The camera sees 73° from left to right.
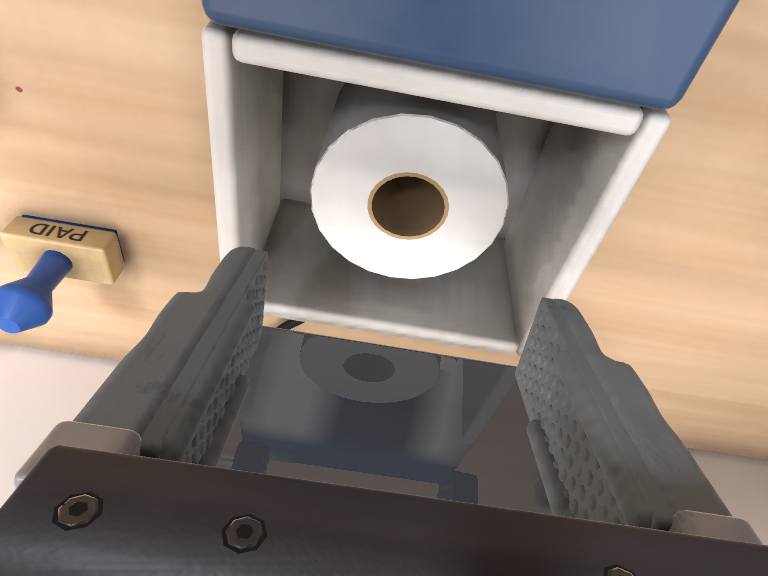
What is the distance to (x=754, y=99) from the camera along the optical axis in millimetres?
221

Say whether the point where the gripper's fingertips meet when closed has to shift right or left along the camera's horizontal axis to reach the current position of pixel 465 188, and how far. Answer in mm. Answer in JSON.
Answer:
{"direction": "right", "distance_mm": 24}

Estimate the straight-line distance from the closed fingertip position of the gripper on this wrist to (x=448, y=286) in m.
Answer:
0.082

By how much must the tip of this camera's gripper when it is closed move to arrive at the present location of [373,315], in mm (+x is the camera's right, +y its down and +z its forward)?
(-8, 3, 59)

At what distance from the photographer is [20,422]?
0.346 meters

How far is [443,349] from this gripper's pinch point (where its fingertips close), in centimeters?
20.4

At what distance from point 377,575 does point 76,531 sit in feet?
0.103

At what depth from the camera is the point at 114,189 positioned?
0.279 m

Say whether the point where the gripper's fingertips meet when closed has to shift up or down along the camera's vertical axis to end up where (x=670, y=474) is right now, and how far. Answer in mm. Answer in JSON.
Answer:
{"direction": "down", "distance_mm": 24}

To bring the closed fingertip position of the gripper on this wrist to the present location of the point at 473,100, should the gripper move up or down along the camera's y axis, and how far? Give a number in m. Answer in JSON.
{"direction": "up", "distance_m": 0.059}

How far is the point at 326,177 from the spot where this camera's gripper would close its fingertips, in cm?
5.8

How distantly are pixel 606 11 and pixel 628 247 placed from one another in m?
0.179

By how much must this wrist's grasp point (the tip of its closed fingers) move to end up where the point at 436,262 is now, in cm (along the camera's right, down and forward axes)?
(1.6, -1.8, 4.9)

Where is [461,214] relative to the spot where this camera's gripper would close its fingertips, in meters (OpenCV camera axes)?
(0.023, -0.034, 0.032)

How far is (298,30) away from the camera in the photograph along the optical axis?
134 mm

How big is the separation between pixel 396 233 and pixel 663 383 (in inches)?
10.37

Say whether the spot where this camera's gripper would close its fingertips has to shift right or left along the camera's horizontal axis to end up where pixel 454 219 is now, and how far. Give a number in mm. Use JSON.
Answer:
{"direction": "right", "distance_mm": 21}

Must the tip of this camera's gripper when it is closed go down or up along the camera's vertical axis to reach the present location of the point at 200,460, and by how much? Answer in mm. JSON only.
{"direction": "down", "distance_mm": 27}

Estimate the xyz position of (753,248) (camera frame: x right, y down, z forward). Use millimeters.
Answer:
(194, -21, 274)

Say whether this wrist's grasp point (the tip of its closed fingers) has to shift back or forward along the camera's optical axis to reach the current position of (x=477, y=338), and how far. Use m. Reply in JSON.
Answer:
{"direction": "forward", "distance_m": 0.060}
